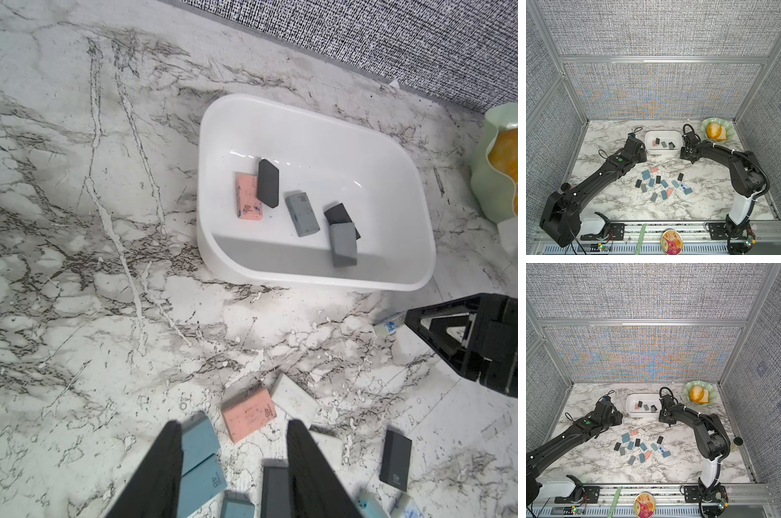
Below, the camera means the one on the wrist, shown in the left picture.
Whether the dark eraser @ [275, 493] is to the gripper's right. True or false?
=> True.
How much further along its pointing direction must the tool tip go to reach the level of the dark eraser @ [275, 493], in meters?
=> 0.071
